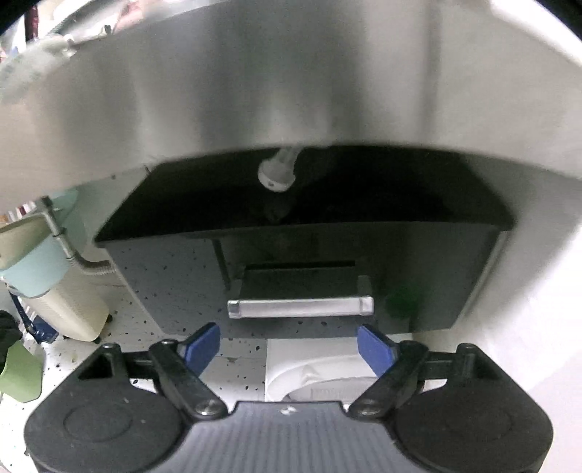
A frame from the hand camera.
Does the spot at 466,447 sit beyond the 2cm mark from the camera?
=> Yes
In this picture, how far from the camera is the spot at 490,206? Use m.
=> 0.229m
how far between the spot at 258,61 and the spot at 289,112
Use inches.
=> 1.1in
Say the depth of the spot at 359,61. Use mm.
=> 84mm
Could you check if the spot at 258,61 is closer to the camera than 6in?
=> Yes
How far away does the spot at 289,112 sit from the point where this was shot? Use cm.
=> 10.3cm
